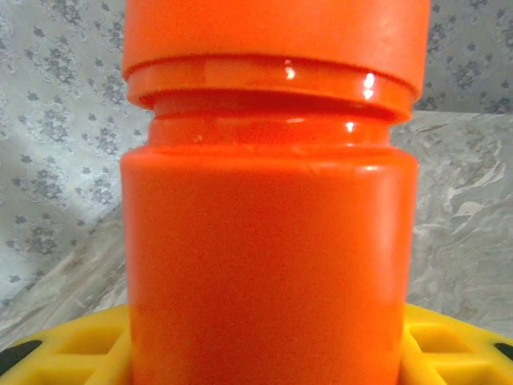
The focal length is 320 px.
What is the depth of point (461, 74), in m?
0.548
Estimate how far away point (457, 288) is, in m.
0.303
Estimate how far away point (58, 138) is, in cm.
47.0
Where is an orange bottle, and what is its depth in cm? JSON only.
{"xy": [269, 190], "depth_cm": 4.5}
